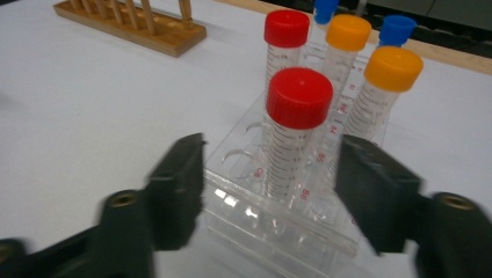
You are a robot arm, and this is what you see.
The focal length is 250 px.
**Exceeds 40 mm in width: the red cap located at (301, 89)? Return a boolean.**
False

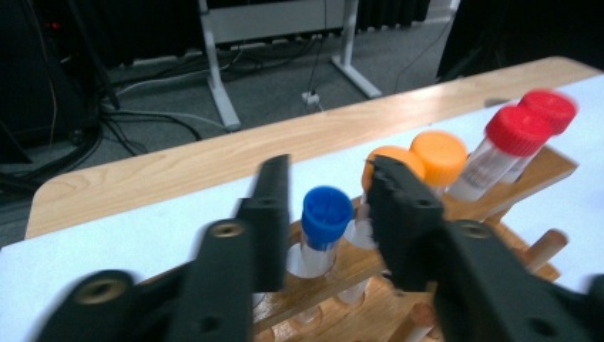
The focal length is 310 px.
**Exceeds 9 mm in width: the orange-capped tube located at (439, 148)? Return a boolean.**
True

